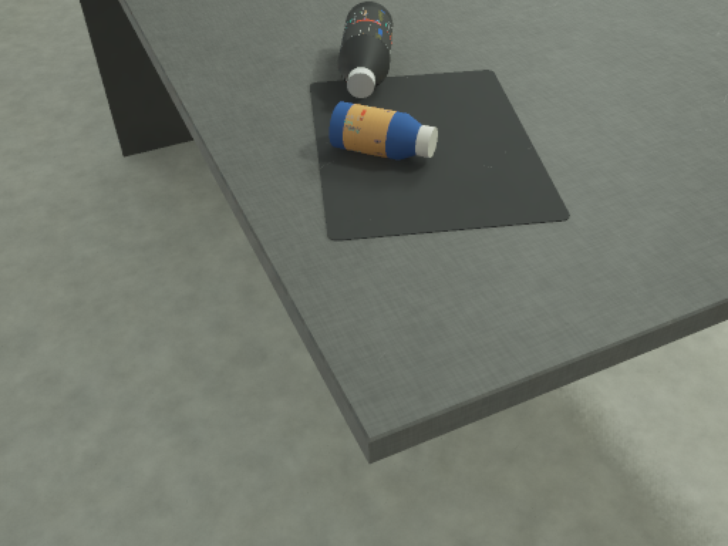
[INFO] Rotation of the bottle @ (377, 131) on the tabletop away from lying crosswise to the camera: 22 deg
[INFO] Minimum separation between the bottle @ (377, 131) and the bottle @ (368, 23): 50 mm
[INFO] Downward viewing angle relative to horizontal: 41 deg
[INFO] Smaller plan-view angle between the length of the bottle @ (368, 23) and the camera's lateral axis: 86 deg
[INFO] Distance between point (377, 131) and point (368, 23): 204 mm
